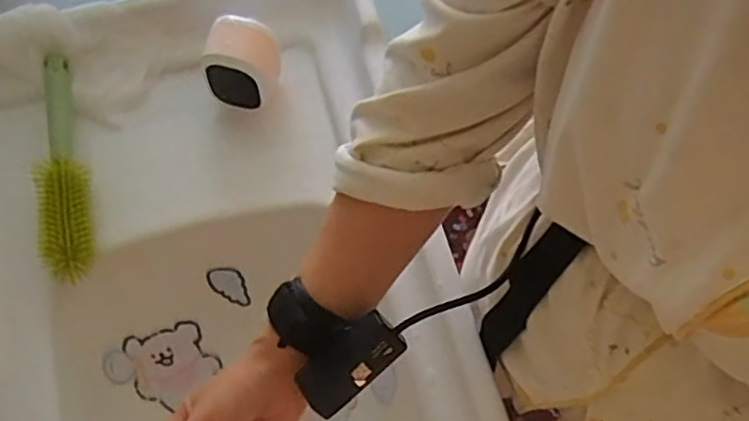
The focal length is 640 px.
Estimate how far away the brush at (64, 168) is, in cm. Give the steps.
Edges: (57, 53), (68, 283)
True size parallel to the image plane ≈ 20.3 cm
Size in the image = √((68 − 57)² + (283 − 53)²) = 230 px
Distance = focal length × true size ÷ size in the image = 640 × 20.3 ÷ 230 = 56.5 cm
